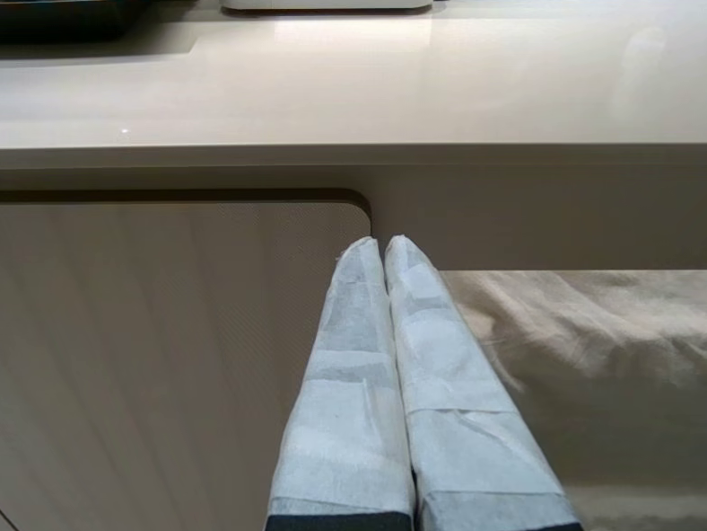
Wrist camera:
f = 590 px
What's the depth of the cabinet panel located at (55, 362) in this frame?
452 mm
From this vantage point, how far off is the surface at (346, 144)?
338 mm
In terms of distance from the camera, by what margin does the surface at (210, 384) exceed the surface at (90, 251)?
93 mm
